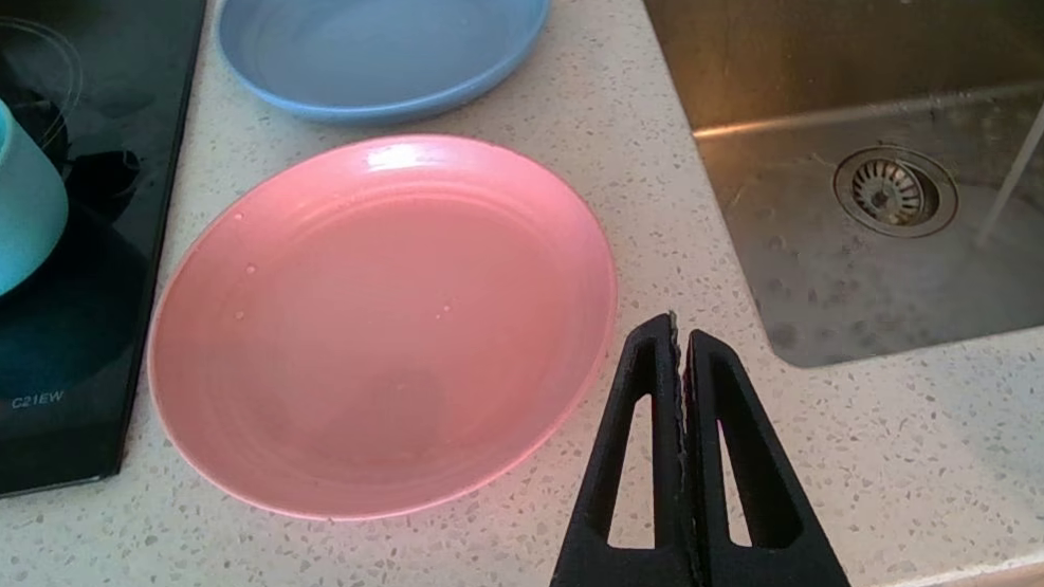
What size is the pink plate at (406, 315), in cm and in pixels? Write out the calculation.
Physical span ~ 19.7 cm
Edges: (169, 435), (596, 221)
Span in pixels = sqrt((596 - 169)**2 + (435 - 221)**2) = 478 px
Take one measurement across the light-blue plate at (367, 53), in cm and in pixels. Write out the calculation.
Physical span ~ 17.3 cm
Edges: (223, 53), (528, 53)
Span in pixels = 528 - 223 = 305 px
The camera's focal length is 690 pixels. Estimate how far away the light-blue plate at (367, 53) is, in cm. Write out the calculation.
Distance from the camera = focal length * physical span / span in pixels = 690 * 17.3 / 305 = 39.1 cm
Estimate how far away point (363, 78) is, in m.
0.410
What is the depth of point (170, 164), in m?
0.373
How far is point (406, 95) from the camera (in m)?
0.402
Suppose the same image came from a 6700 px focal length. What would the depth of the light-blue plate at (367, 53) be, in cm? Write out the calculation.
Distance from the camera = focal length * physical span / span in pixels = 6700 * 17.3 / 305 = 380.0 cm
